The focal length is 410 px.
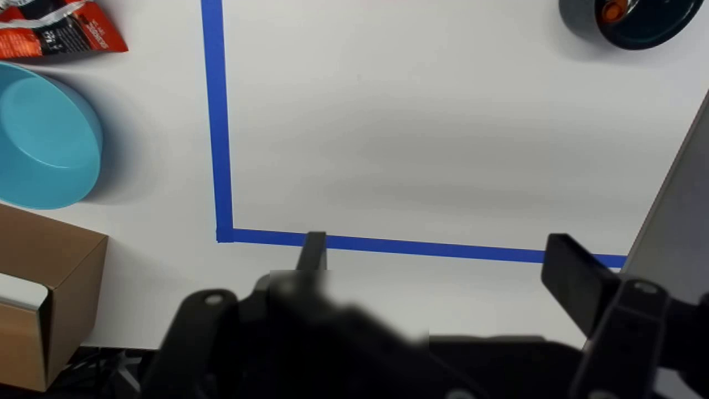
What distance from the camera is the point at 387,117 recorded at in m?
0.516

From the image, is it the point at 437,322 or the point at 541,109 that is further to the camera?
the point at 437,322

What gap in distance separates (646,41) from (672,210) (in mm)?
289

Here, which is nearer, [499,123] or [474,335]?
[499,123]

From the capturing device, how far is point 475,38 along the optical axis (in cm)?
47.6

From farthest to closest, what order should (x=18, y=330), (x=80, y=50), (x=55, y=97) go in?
(x=18, y=330), (x=55, y=97), (x=80, y=50)

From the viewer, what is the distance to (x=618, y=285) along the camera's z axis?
4.80 inches

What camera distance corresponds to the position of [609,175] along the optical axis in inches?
22.09

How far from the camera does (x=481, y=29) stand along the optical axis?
47.2 centimetres

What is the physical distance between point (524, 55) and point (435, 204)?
0.220 meters

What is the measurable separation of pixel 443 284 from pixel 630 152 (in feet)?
1.047

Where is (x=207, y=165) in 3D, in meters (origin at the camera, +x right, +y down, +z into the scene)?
(-0.199, -0.048, 0.543)

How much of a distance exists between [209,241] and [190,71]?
24.5 cm

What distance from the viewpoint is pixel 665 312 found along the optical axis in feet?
0.345

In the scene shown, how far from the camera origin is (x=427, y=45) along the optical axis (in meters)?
0.478

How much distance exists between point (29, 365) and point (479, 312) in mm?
667

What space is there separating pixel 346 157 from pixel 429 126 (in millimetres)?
115

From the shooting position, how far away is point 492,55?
485 mm

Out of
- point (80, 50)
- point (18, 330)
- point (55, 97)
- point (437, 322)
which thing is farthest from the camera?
point (437, 322)

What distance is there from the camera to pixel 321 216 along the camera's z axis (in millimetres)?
584

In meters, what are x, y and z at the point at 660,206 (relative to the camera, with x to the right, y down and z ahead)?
(0.434, 0.007, 0.581)

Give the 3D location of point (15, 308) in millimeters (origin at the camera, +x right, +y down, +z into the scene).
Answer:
(-424, 134, 505)
